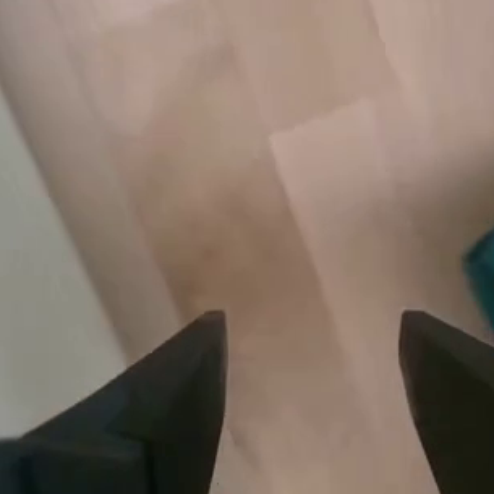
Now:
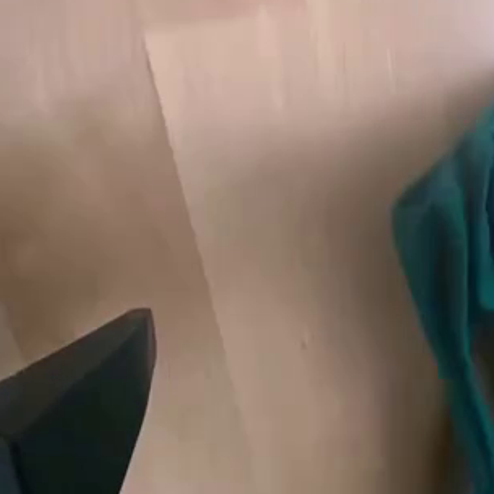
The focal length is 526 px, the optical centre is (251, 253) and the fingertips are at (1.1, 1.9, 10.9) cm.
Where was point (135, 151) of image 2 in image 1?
[267, 218]
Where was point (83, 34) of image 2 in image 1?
[226, 146]
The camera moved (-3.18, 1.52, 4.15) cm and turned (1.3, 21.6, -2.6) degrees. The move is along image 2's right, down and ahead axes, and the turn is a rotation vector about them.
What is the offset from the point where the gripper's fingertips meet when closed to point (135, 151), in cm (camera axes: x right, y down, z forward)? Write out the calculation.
In image 1: (267, 218)
Lens distortion: small
Corrected for the turn = (267, 218) rotated by (-1.3, -21.6, 2.6) degrees = (63, 224)
Disparity in y = 224 - 151 = 73 px
Pixels from centre = 224 - 253 = -29 px
Depth = (focal length * move down - pixels from centre * move ahead) / disparity = (526 * 1.52 - (-29) * 4.15) / 73 = (799.52 - (-120.35)) / 73 = 919.87 / 73 = 12.6 cm
Right of the camera = (x - centre x) * depth / focal length = (135 - 251) * 12.6 / 526 = -2.8 cm
Down from the camera = (y - centre y) * depth / focal length = (151 - 253) * 12.6 / 526 = -2.4 cm
Offset = (right, down, depth) - fingertips = (-2.8, -2.4, 12.6) - (1.1, 1.9, 10.9) = (-3.9, -4.3, 1.7) cm
Between the fingers? no
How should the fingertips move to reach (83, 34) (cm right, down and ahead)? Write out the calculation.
In image 1: (226, 146)
Lens distortion: small
Corrected for the turn = (226, 146) rotated by (-1.3, -21.6, 2.6) degrees = (19, 143)
Disparity in y = 143 - 34 = 109 px
Pixels from centre = 143 - 253 = -110 px
Depth = (focal length * move down - pixels from centre * move ahead) / disparity = (526 * 1.52 - (-110) * 4.15) / 109 = (799.52 - (-456.5)) / 109 = 1256.02 / 109 = 11.5 cm
Right of the camera = (x - centre x) * depth / focal length = (83 - 251) * 11.5 / 526 = -3.7 cm
Down from the camera = (y - centre y) * depth / focal length = (34 - 253) * 11.5 / 526 = -4.8 cm
Offset = (right, down, depth) - fingertips = (-3.7, -4.8, 11.5) - (1.1, 1.9, 10.9) = (-4.8, -6.7, 0.6) cm
Between the fingers? no
